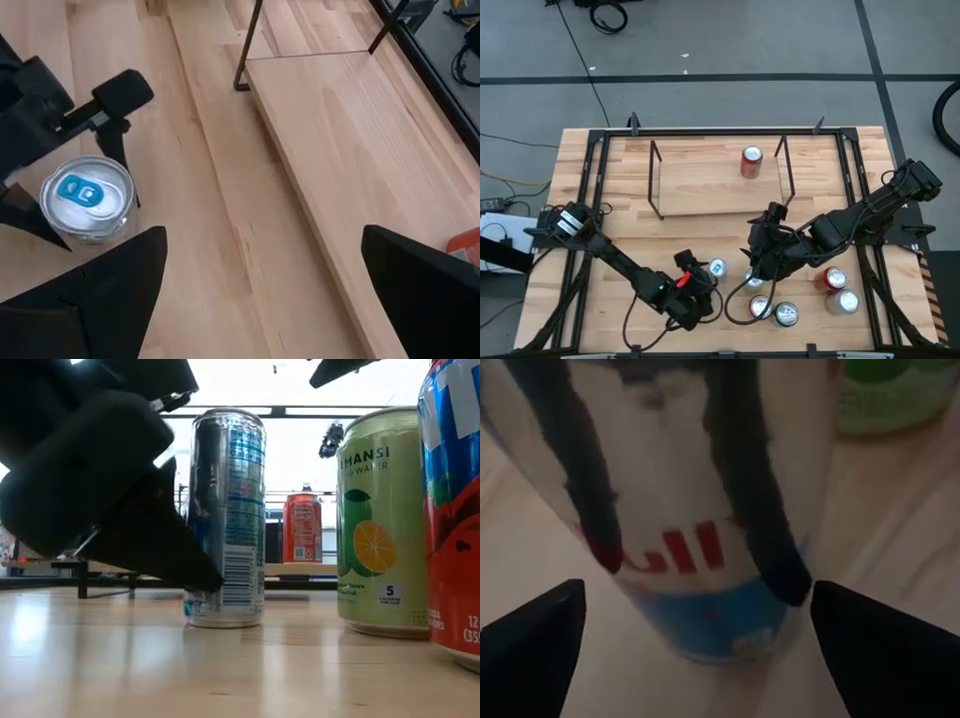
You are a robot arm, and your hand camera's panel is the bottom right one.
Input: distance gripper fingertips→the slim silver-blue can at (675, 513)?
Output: About 5.0 cm.
